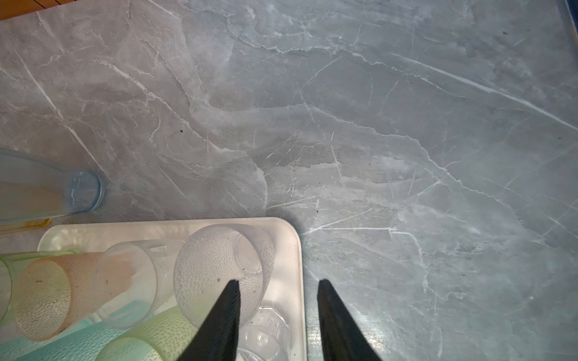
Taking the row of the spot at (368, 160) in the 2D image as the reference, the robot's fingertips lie below it.
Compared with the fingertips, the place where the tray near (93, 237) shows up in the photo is higher.
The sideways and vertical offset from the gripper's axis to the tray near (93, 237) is 26.9 centimetres to the left and 12.1 centimetres down.
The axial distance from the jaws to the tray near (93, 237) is 16.4 centimetres.
